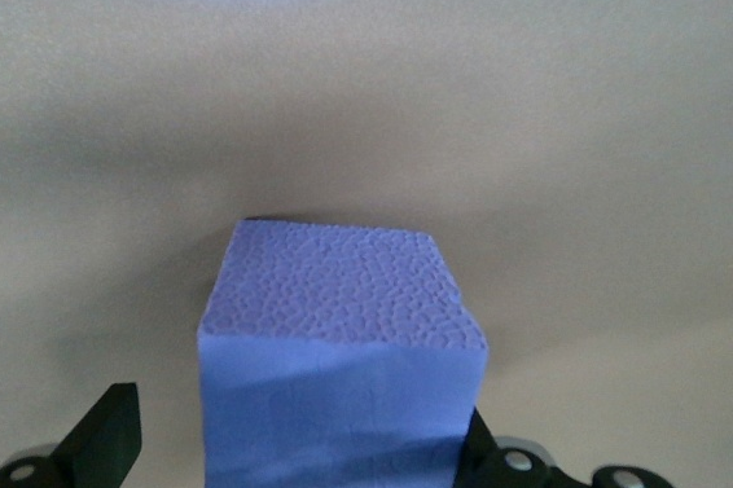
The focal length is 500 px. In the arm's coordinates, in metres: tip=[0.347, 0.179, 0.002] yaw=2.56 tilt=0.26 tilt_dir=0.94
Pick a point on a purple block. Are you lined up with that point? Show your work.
Purple block: pixel (345, 294)
Where the gripper would land: (290, 367)
Error right in the image: about 0.017 m
Error up in the image: about 0.052 m
Image right, in the arm's axes = (cos(yaw), sin(yaw)) = (cos(2.56), sin(2.56)) = (-0.836, 0.549)
Image up, in the arm's axes = (-sin(yaw), cos(yaw)) = (-0.549, -0.836)
Move = error right * image right + error up * image up = 0.017 * (-0.836, 0.549) + 0.052 * (-0.549, -0.836) = (-0.043, -0.034) m
Goal = tip + move = (0.347, 0.179) + (-0.043, -0.034) = (0.304, 0.145) m
Distance to move = sqrt((-0.043)^2 + (-0.034)^2) = 0.055 m
Lined up (within 0.02 m)? 0.055 >= 0.02, so no
